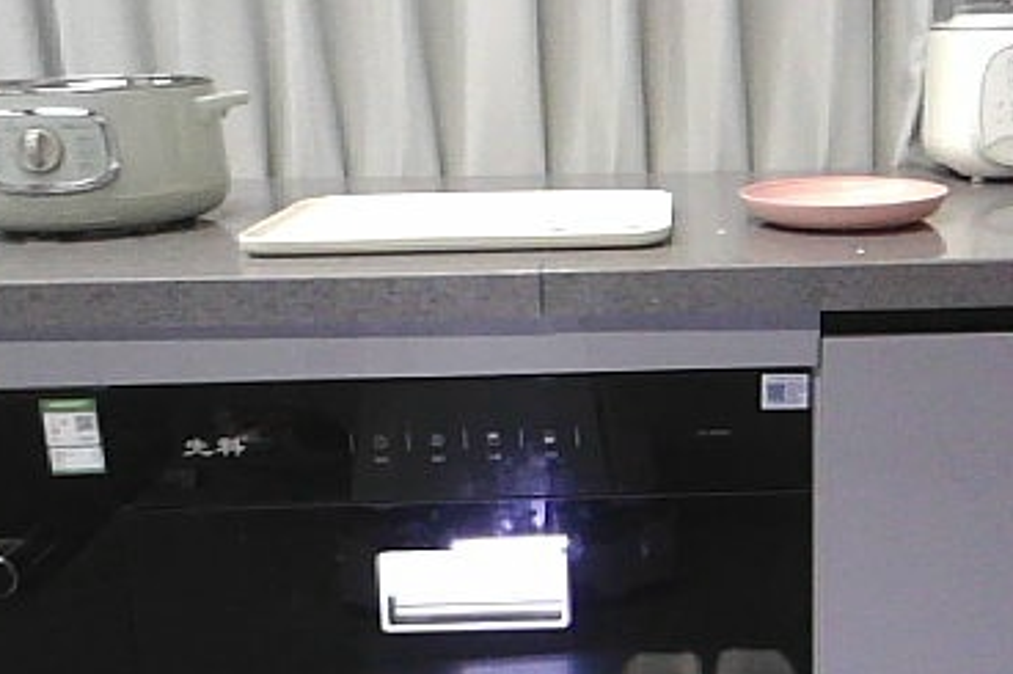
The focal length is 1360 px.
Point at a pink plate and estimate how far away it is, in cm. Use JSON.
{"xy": [865, 210], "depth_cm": 119.8}
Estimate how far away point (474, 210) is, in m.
1.369
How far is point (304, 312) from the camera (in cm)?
109.0
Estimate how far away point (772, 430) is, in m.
1.144
